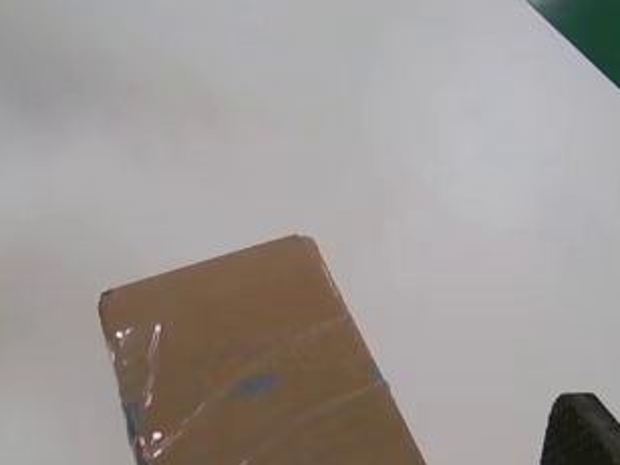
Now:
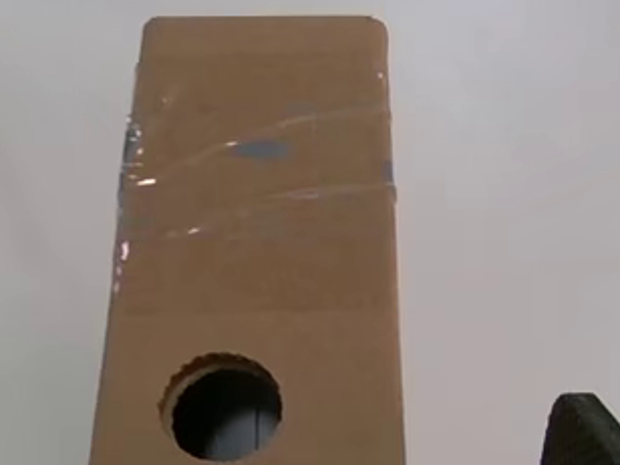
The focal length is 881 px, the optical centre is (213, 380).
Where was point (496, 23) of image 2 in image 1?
[568, 190]
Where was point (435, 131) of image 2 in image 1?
[521, 296]
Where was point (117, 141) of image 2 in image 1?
hidden
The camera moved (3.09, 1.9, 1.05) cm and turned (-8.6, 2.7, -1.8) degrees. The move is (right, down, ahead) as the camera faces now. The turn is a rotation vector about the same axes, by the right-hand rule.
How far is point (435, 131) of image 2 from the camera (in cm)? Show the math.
In image 1: (521, 296)
Lens distortion: small
With the camera's turn undone = (521, 296) rotated by (8.6, -2.7, 1.8) degrees = (487, 171)
Shift in x = 487 − 435 = 52 px
Pixels from centre = 487 − 213 = 274 px
Depth = (focal length × move right − pixels from centre × move ahead) / shift = (881 × 3.09 − 274 × 1.05) / 52 = (2722.29 − 287.7) / 52 = 2434.59 / 52 = 46.8 cm
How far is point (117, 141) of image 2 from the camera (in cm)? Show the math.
In image 1: hidden, so can't triangulate
Depth ≈ 48.1 cm
